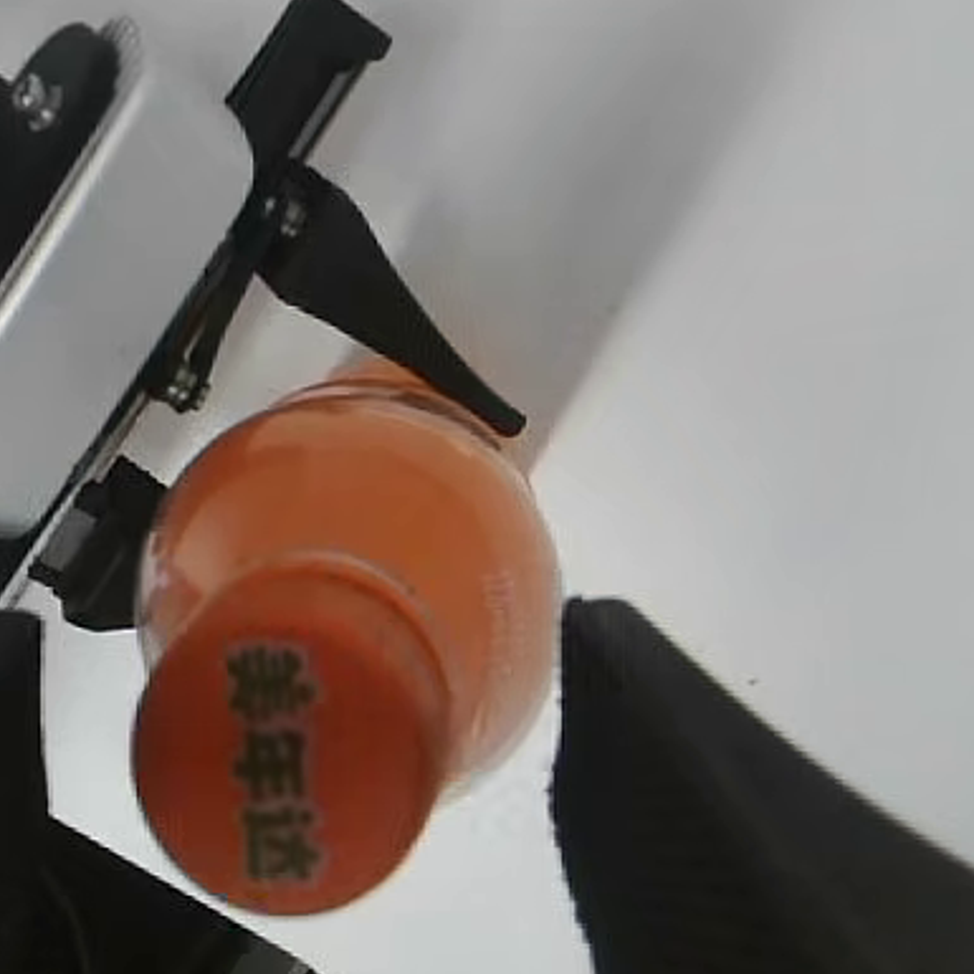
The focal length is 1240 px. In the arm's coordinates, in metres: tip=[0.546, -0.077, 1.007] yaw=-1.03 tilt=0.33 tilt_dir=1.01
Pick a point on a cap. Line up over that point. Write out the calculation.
Cap: at (289, 752)
Going straight down, the gripper lands at: (302, 702)
Error right in the image ≈ 0.000 m
Error up in the image ≈ -0.001 m
Image right, in the arm's axes = (cos(yaw), sin(yaw)) = (cos(-1.03), sin(-1.03)) = (0.515, -0.857)
Image up, in the arm's axes = (-sin(yaw), cos(yaw)) = (0.857, 0.515)
Move = error right * image right + error up * image up = 0.000 * (0.515, -0.857) + (-0.001) * (0.857, 0.515) = (-0.001, -0.001) m
Goal = tip + move = (0.546, -0.077) + (-0.001, -0.001) = (0.545, -0.078) m
Distance to move = sqrt((-0.001)^2 + (-0.001)^2) = 0.001 m
Lined up before the move (within 0.02 m)? 0.001 < 0.02, so yes
